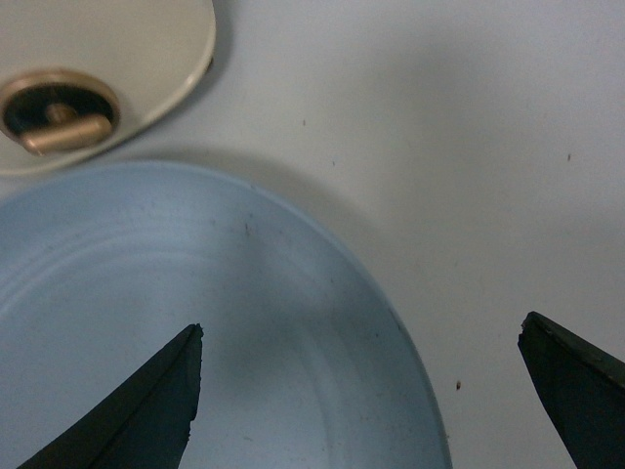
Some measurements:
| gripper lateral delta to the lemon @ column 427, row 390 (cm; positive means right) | Not in this picture. |
| the blue plate @ column 195, row 283 horizontal offset from tool tip (cm; use signs: + is right) | -5.6 |
